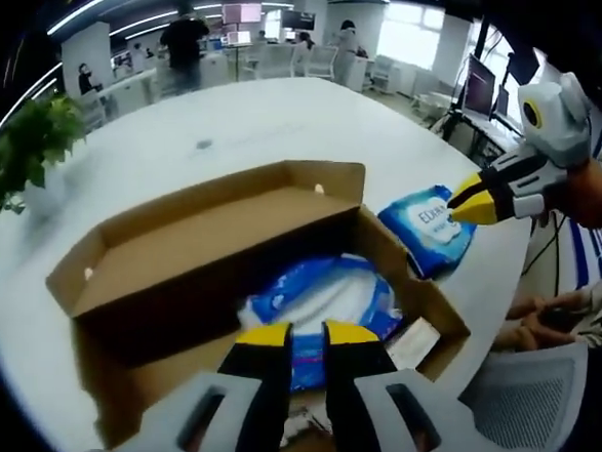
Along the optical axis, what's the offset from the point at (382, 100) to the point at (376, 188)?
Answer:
About -2.896 m.
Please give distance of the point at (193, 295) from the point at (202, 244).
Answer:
About 0.045 m.
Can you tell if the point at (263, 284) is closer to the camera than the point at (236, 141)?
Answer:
Yes.
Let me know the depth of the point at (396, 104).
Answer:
About 3.260 m.
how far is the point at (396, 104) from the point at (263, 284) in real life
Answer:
About 4.238 m.
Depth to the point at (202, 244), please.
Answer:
About 0.173 m.
